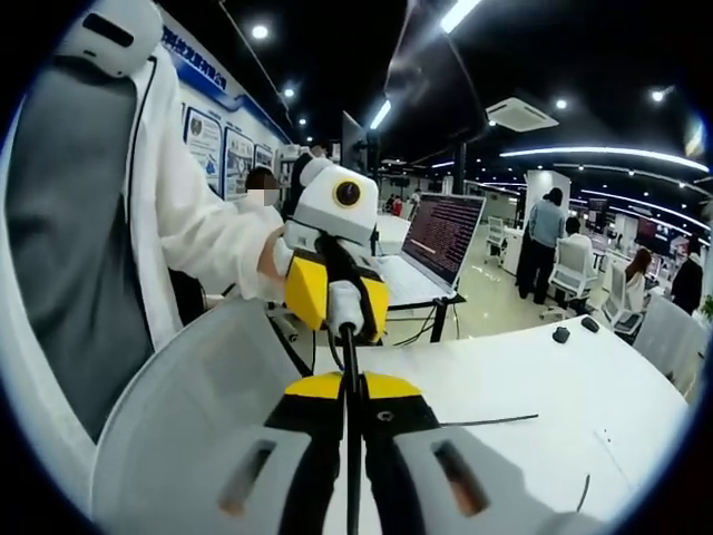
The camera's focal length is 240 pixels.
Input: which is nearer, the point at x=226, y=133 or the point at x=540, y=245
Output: The point at x=226, y=133
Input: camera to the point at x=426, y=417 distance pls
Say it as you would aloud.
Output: Seven centimetres
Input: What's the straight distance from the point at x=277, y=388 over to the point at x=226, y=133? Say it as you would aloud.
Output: Two hundred sixty-eight centimetres
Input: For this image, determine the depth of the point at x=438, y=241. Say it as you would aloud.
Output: Sixty-three centimetres
